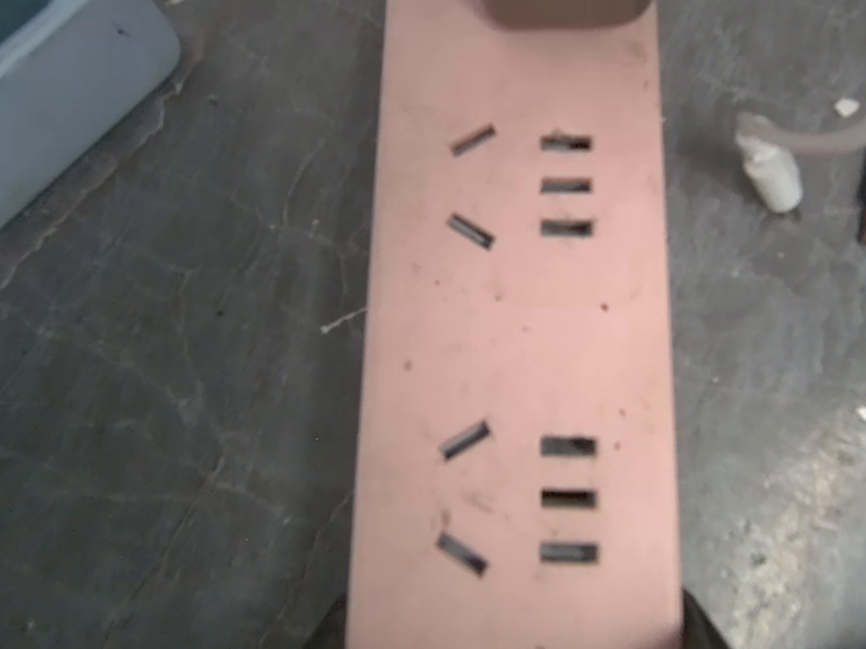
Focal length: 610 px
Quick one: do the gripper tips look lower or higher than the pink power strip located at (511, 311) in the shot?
lower

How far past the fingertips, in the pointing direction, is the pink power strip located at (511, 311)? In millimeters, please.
~12 mm

